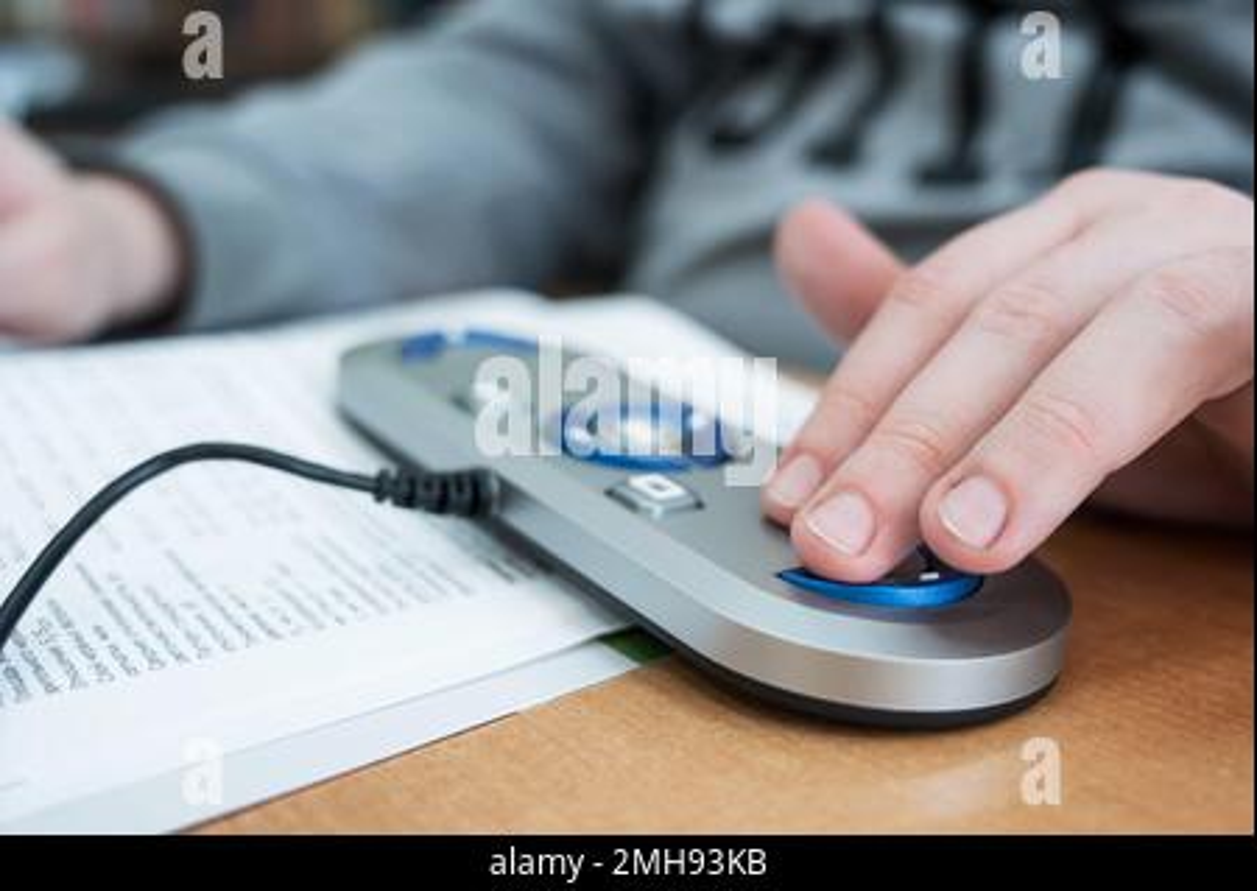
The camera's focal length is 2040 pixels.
**Question:** How far off is the blue button at 895,587 from whoever took this picture?
a. 0.22 m
b. 0.40 m
c. 0.07 m
d. 0.12 m
**Answer:** b.

**Question:** Distance of the silver device casing from the lens?
a. 0.61 m
b. 0.41 m
c. 0.90 m
**Answer:** b.

**Question:** Of the spot at 32,389 and the spot at 666,532, which has the smaller depth?
a. the spot at 32,389
b. the spot at 666,532
**Answer:** b.

**Question:** Looking at this photo, what's the depth of the spot at 191,571?
a. 1.93 m
b. 0.44 m
c. 0.72 m
d. 1.18 m
**Answer:** b.

**Question:** Length of the straight line joining the blue button at 895,587 and the silver device casing at 724,571?
a. 0.06 m
b. 0.03 m
**Answer:** b.

**Question:** What's the camera's distance to the spot at 655,674?
a. 0.42 m
b. 0.86 m
**Answer:** a.

